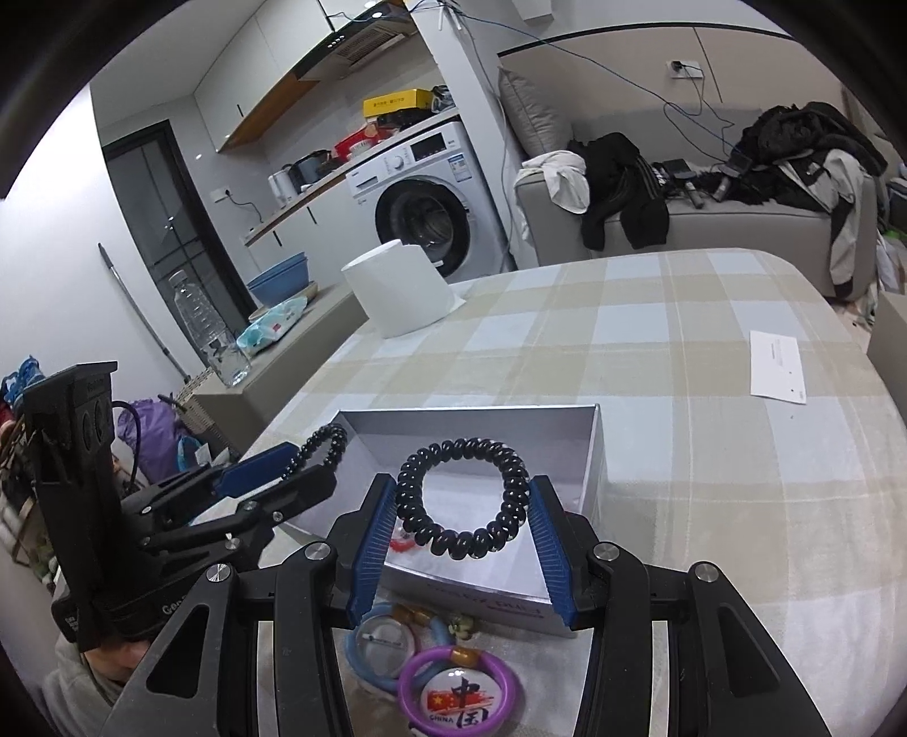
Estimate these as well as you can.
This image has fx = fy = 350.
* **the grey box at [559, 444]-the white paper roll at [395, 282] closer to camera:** the grey box
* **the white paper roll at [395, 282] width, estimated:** 12 cm
